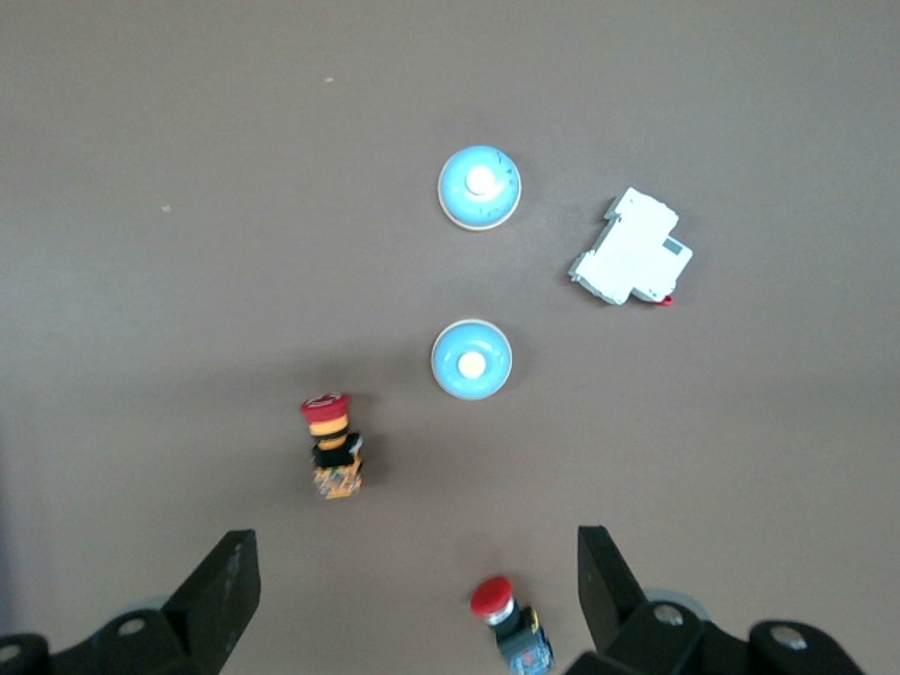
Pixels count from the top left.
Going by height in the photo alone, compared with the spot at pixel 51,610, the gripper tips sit higher.
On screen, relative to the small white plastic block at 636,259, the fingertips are lower.
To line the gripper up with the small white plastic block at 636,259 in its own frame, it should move 14.7 cm right and 9.1 cm up.
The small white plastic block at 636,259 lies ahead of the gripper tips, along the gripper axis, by 24.5 cm.
